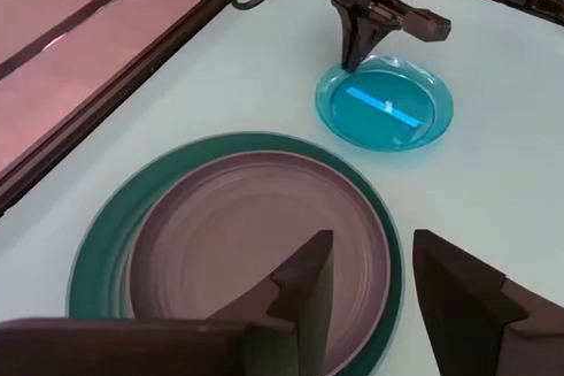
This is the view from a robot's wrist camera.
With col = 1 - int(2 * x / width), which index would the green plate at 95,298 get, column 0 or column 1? Column 1.
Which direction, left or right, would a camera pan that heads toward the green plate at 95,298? Left.
